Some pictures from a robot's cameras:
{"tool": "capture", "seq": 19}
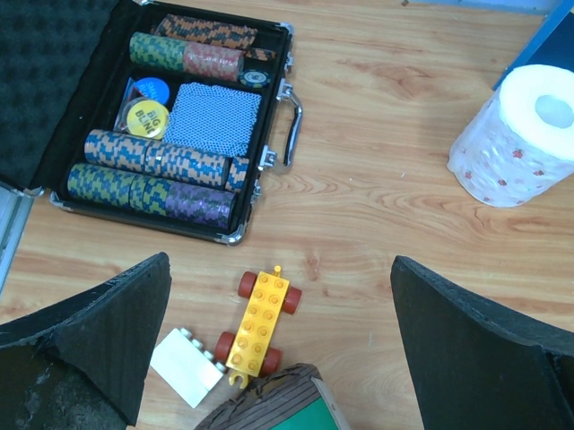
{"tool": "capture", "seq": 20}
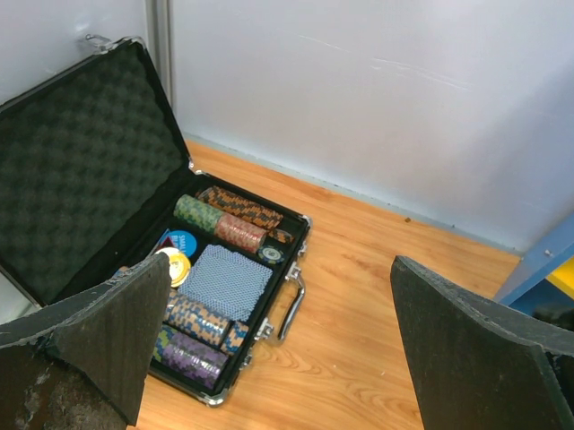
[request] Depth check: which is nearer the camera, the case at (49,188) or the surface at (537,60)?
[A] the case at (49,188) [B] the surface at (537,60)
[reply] [A]
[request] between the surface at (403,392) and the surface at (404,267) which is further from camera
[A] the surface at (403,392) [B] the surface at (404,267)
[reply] [A]
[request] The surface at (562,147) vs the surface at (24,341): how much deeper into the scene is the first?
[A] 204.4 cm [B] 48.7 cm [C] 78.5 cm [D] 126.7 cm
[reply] [B]
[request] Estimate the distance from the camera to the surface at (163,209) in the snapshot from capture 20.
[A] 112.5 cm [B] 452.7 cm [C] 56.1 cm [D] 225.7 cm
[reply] [C]
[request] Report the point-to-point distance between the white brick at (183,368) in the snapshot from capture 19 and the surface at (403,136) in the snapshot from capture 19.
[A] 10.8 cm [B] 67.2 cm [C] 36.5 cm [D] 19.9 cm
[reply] [C]
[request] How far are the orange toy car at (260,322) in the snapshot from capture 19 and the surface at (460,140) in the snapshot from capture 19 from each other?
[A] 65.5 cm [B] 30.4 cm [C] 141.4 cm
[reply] [B]
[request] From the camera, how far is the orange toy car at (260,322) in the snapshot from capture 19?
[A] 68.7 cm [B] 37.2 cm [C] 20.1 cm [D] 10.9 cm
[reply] [B]
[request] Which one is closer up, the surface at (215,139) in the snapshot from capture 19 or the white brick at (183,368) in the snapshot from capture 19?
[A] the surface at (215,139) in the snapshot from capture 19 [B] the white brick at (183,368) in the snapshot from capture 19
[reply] [B]
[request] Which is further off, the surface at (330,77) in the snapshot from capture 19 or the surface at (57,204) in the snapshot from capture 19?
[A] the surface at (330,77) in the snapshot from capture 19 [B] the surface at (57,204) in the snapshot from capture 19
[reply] [A]
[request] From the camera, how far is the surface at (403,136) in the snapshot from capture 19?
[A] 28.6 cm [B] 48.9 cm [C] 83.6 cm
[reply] [B]
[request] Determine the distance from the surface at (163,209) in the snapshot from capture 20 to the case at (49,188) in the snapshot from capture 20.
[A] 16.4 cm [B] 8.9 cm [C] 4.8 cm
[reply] [A]
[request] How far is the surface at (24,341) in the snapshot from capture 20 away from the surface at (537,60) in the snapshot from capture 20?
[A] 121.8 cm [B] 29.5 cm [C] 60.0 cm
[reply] [C]
